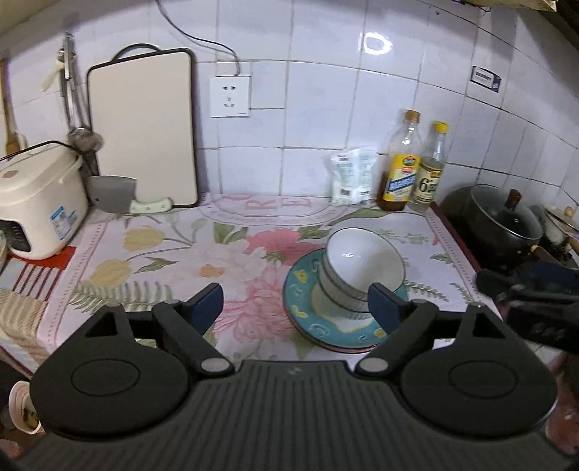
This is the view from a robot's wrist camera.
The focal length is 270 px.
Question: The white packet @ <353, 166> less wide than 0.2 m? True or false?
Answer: true

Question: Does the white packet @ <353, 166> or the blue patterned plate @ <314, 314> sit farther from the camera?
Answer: My answer is the white packet.

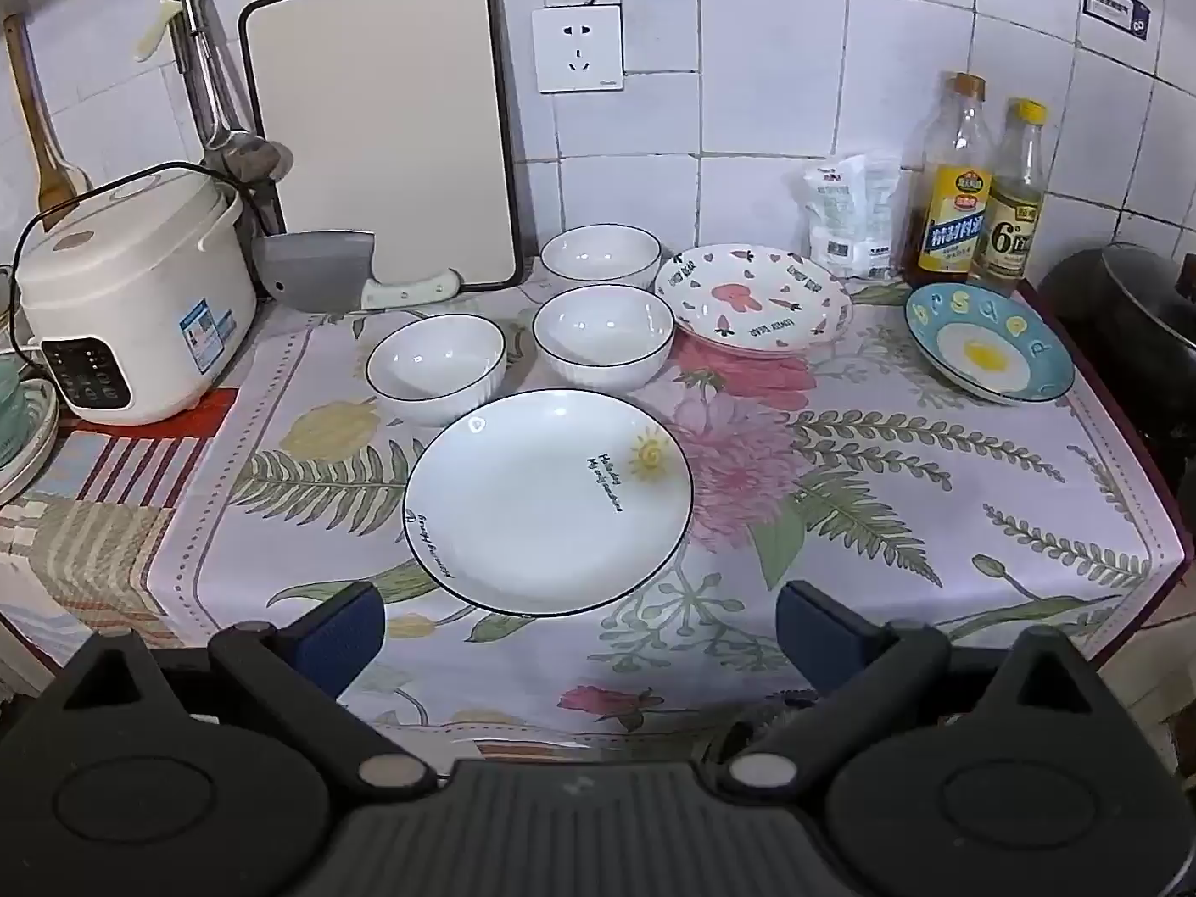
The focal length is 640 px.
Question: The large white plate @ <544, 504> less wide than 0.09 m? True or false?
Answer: false

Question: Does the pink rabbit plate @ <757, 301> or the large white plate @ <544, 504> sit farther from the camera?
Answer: My answer is the pink rabbit plate.

